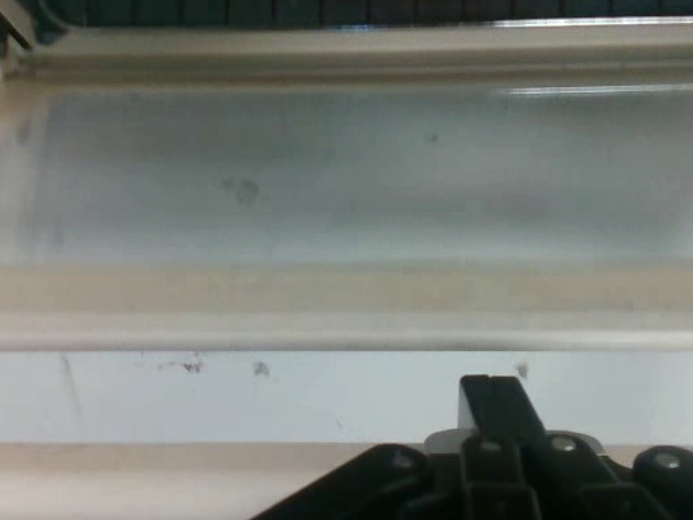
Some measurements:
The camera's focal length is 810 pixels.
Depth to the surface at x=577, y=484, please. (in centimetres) 12.1
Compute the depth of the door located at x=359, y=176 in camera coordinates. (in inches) 16.4
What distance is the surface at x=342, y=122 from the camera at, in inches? 16.7
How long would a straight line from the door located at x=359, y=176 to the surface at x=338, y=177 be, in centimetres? 1.1
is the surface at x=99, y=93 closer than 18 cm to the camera no
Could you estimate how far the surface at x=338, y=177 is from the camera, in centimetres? 41.7
